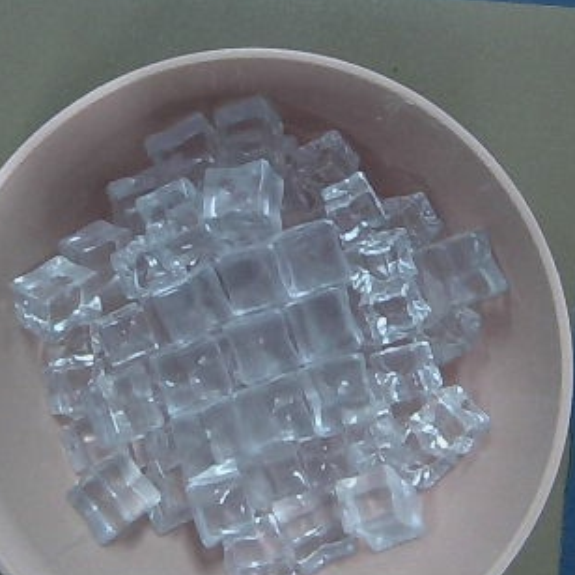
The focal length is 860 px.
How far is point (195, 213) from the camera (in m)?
0.31
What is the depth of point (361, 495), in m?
0.32
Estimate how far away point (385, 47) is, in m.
0.37
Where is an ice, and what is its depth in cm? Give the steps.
Location: (378, 501)
Endpoints: (365, 470), (393, 543)
Size in pixels = √((393 - 365)² + (543 - 470)²) = 78 px
Real size ≈ 2.8 cm
Distance from the camera = focal length · real size / size in pixels = 860 · 2.8 / 78 = 30.9 cm
